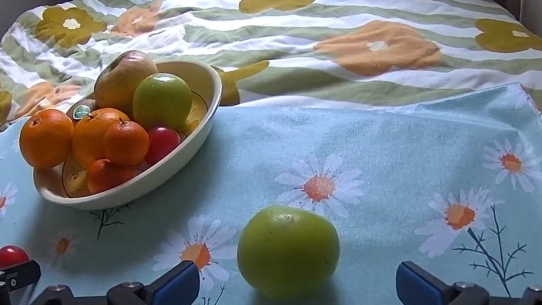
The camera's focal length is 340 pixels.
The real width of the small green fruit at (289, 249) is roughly 5.0 cm.
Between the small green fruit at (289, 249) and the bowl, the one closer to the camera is the small green fruit.
